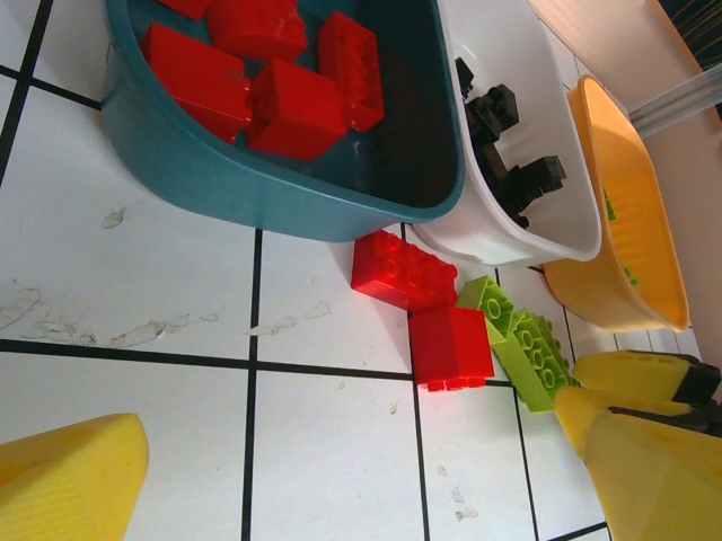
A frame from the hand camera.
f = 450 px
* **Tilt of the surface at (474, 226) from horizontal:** 78°
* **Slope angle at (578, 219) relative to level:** 78°
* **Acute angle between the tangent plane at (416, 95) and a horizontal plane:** 84°
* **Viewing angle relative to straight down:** 44°
